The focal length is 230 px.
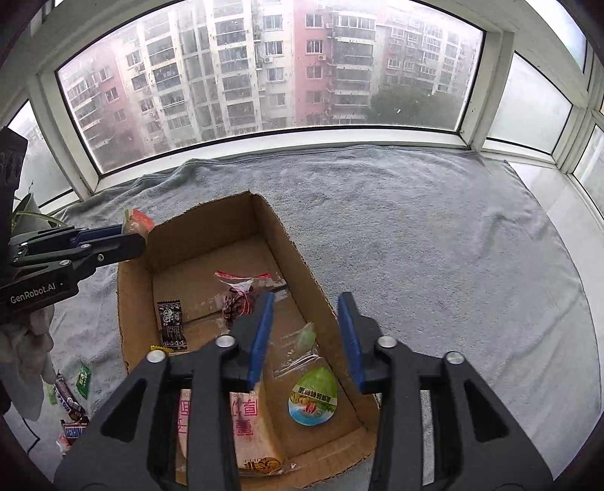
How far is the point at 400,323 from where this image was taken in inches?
8.31

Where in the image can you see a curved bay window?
[264, 64]

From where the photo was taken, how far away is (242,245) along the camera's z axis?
10.51 inches

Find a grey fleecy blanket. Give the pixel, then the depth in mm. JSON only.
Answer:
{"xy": [433, 246], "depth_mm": 266}

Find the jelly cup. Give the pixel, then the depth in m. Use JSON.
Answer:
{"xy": [312, 396], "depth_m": 0.150}

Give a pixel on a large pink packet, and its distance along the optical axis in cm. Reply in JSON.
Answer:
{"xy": [245, 419], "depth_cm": 12.3}

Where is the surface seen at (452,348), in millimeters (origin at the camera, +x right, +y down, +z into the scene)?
(156, 115, 187)

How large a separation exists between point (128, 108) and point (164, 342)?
0.391m

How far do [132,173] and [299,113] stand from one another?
348 mm

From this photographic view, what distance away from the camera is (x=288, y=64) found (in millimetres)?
300

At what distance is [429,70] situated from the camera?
1.028 ft

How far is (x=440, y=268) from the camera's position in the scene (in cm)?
24.7

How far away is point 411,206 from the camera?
1.015ft

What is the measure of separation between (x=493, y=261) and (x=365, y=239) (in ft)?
0.651

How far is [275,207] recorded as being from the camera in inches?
12.20

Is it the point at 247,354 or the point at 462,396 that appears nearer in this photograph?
the point at 462,396

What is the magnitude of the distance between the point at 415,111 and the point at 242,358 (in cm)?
51.1

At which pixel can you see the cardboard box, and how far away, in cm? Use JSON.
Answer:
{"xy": [302, 264], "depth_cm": 18.6}

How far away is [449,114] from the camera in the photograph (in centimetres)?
39.4

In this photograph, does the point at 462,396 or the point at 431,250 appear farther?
the point at 431,250

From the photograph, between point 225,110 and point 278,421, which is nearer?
point 278,421

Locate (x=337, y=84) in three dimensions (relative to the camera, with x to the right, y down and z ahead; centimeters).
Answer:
(6.0, -26.9, 33.8)

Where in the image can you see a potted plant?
[26,212]
